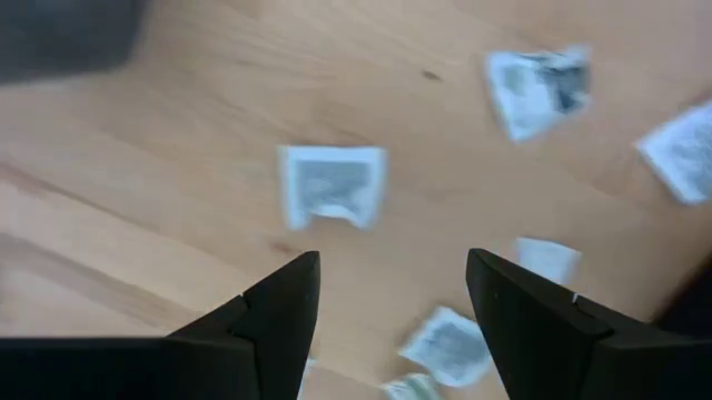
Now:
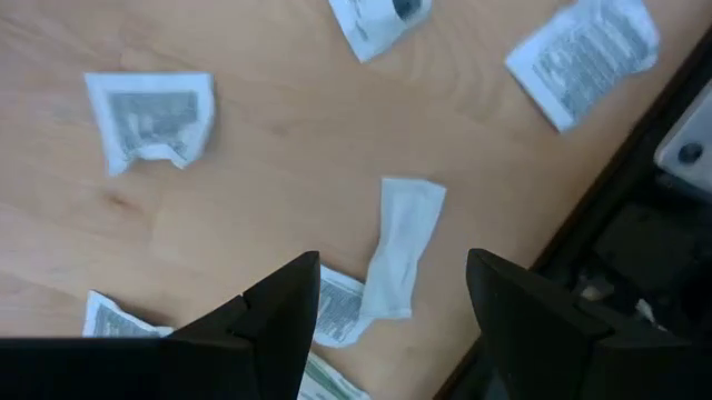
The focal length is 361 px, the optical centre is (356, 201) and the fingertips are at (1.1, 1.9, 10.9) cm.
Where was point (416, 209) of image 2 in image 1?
[543, 266]
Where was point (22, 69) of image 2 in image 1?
[230, 140]
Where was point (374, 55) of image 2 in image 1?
[528, 139]
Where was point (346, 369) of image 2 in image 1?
out of view
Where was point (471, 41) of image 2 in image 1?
[610, 130]
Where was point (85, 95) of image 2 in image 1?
[275, 161]
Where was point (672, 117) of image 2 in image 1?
out of view
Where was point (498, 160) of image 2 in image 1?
[623, 228]
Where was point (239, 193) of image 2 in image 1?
[394, 248]
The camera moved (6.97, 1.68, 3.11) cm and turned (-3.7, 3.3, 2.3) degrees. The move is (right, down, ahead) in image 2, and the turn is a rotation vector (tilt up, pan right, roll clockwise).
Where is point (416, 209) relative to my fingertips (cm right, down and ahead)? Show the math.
Match in image 1: (543, 266)
Lens distortion: small
With the camera's turn undone = (543, 266) rotated by (3.7, -3.3, -2.3) degrees = (518, 234)
Disparity in x = 518 - 416 = 102 px
Pixels from centre = 518 - 356 = 162 px
Depth = (focal length * move right - pixels from centre * move ahead) / disparity = (361 * 6.97 - 162 * 3.11) / 102 = (2516.17 - 503.82) / 102 = 2012.35 / 102 = 19.7 cm
Right of the camera = (x - centre x) * depth / focal length = (416 - 356) * 19.7 / 361 = 3.3 cm
Down from the camera = (y - centre y) * depth / focal length = (209 - 201) * 19.7 / 361 = 0.4 cm
Offset = (right, down, depth) - fingertips = (3.3, 0.4, 19.7) - (1.1, 1.9, 10.9) = (2.2, -1.5, 8.8) cm
Would closing now pinch that exact spot? no
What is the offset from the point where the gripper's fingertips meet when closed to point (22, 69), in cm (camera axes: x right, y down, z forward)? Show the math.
Match in image 1: (230, 140)
Lens distortion: small
With the camera's turn undone = (230, 140) rotated by (3.7, -3.3, -2.3) degrees = (201, 120)
Disparity in x = 201 - 22 = 179 px
Pixels from centre = 201 - 356 = -155 px
Depth = (focal length * move right - pixels from centre * move ahead) / disparity = (361 * 6.97 - (-155) * 3.11) / 179 = (2516.17 - (-482.05)) / 179 = 2998.22 / 179 = 16.7 cm
Right of the camera: about -15.6 cm
Down from the camera: about -6.2 cm
Offset = (right, down, depth) - fingertips = (-15.6, -6.2, 16.7) - (1.1, 1.9, 10.9) = (-16.7, -8.1, 5.8) cm
Would closing now pinch that exact spot? no
